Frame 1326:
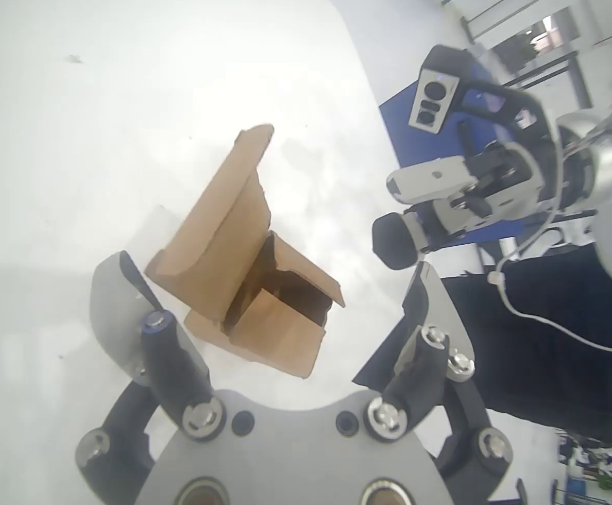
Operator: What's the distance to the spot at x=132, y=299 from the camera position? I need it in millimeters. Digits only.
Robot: 75
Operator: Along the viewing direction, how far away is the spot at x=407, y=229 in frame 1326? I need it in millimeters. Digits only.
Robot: 244
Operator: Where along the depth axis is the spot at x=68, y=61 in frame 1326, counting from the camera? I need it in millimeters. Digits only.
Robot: 175
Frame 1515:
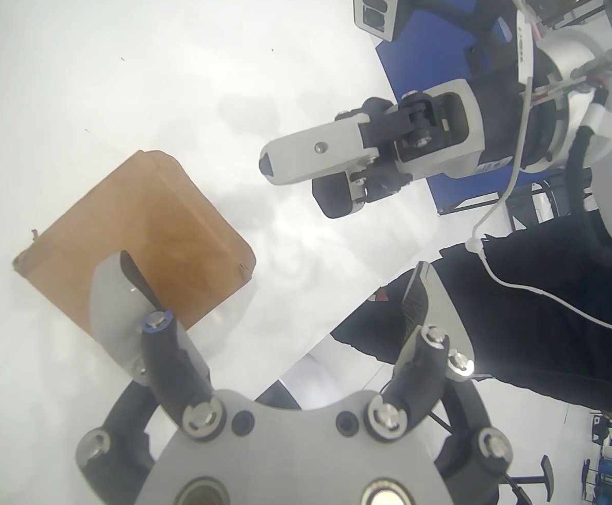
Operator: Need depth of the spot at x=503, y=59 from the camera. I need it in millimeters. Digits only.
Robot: 130
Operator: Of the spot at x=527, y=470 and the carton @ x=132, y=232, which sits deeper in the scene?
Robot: spot at x=527, y=470
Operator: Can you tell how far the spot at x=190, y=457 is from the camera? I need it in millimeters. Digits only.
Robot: 50
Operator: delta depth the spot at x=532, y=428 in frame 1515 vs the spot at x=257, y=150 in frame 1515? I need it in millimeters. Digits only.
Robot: 1983
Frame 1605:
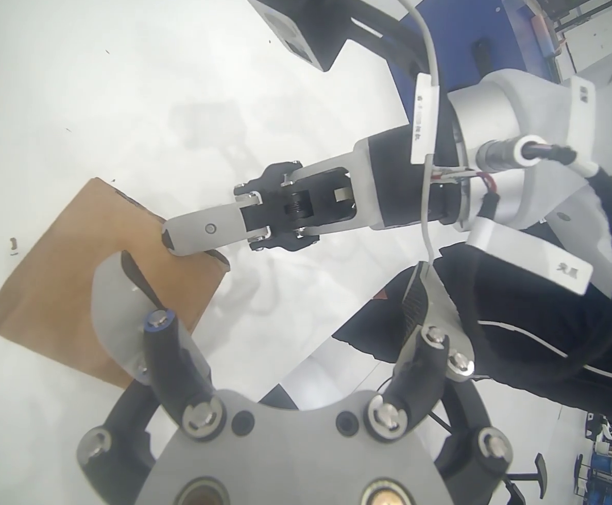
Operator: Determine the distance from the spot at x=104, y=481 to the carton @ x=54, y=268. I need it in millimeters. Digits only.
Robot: 100
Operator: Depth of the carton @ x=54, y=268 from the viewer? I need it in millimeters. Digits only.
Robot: 106
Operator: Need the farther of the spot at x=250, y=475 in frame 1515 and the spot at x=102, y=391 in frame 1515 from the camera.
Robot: spot at x=102, y=391 in frame 1515
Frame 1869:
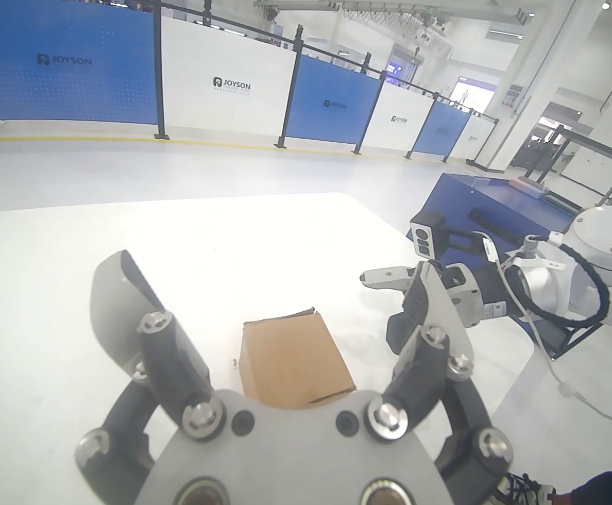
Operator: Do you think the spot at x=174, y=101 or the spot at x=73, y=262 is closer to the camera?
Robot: spot at x=73, y=262
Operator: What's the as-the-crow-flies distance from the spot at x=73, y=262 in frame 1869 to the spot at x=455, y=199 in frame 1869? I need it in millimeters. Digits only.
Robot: 830
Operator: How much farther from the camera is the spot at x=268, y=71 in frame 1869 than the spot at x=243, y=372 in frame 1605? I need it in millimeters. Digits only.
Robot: 2448
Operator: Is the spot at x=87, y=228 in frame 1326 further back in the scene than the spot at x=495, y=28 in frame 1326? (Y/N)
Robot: N
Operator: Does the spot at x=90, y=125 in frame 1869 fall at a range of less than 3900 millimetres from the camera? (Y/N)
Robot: Y
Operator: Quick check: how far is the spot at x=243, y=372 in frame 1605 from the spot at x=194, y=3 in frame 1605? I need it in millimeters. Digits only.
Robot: 370
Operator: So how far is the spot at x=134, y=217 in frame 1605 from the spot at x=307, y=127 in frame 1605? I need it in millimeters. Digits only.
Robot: 236
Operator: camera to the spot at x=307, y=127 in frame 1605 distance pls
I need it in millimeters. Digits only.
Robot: 296
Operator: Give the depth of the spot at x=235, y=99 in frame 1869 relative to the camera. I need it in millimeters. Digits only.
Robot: 2708
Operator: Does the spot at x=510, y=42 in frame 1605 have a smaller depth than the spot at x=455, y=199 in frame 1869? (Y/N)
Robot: Y
